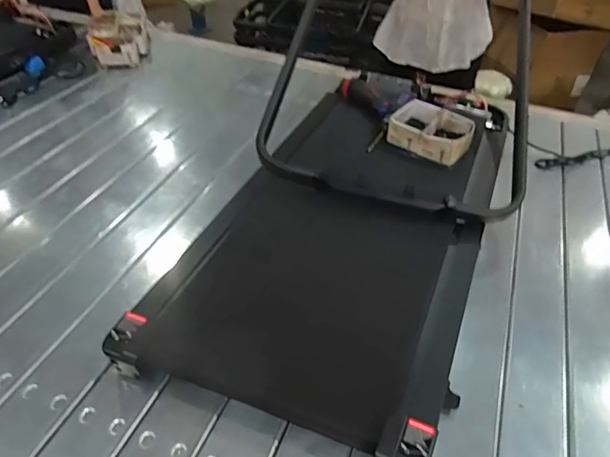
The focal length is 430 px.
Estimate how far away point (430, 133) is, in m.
0.996
